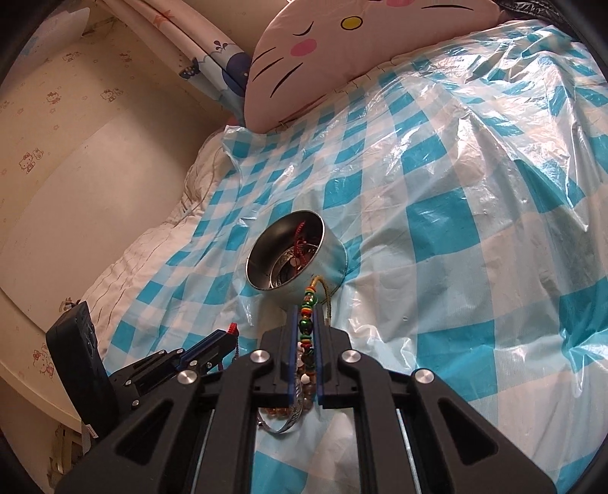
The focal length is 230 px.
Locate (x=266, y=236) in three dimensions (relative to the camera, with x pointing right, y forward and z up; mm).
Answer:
(-46, 269, 22)

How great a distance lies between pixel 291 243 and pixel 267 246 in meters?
0.028

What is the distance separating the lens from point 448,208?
16.2cm

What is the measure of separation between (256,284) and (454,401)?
8.09 inches

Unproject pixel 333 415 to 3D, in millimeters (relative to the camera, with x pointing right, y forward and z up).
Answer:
(19, 130, -108)

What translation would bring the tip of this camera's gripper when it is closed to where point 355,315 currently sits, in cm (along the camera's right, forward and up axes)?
(3.9, 5.2, -1.2)

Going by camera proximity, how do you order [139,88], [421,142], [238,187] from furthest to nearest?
[139,88] → [238,187] → [421,142]

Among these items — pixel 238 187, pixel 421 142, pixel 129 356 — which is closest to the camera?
pixel 421 142

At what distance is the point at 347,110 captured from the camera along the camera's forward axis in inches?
21.18

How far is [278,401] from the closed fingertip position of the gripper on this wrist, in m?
0.066

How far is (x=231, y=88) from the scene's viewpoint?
756 mm

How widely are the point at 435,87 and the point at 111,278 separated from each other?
2.767ft

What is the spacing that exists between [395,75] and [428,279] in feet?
1.963

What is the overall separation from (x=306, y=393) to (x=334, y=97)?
2.701 feet

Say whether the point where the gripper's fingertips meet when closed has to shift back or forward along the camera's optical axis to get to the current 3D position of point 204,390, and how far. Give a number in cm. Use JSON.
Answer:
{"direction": "back", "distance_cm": 6.5}

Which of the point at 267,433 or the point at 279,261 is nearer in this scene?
the point at 267,433

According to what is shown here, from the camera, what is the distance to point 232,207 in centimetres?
57.1

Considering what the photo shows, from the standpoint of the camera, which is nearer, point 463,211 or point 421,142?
point 463,211

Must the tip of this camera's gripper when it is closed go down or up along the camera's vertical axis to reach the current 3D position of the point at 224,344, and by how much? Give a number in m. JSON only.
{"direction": "down", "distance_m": 0.043}

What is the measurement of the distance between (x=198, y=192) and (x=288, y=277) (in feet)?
2.176

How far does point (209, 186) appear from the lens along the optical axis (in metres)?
0.706

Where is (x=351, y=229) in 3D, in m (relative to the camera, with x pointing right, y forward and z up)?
(0.050, 0.248, 0.028)

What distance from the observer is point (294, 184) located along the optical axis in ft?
1.389

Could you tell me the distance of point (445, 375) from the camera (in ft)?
0.348

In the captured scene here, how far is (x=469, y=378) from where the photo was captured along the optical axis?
9.0 centimetres

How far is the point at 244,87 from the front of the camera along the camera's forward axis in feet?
2.573

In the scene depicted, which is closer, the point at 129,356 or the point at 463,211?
the point at 463,211
